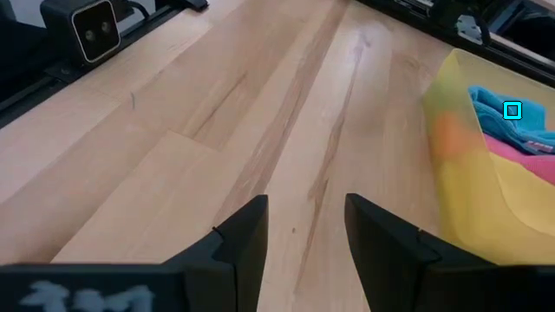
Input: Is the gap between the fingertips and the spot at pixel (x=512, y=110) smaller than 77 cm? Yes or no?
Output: yes
